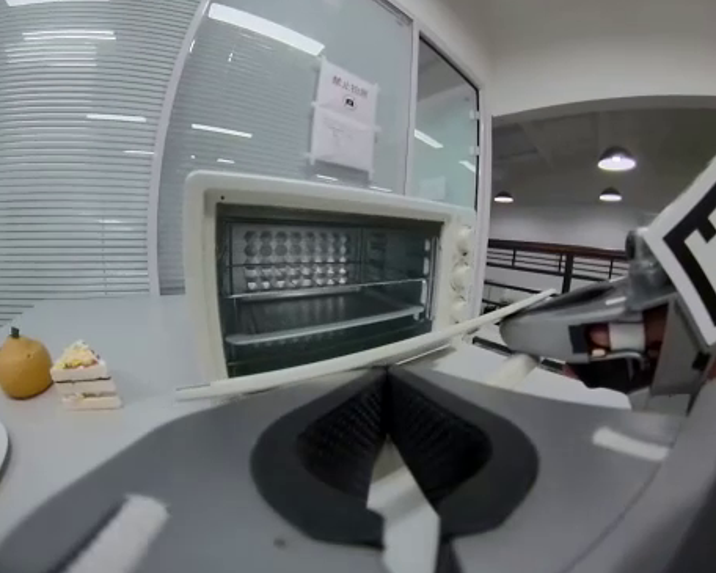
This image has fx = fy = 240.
(1) What depth does the camera see the surface at [536, 209] at?
Solution: roughly 451.5 centimetres
(2) Find the distance between the surface at [435, 186] and the camera.
Solution: roughly 142.9 centimetres
(3) Distance from the surface at [295, 93] to the surface at [443, 38]?
Solution: roughly 132.1 centimetres
(4) Pick the farther one: the surface at [168, 325] or the surface at [295, 93].
Solution: the surface at [295, 93]
(5) What's the depth of the surface at [570, 236] in this frame?
Solution: roughly 401.0 centimetres
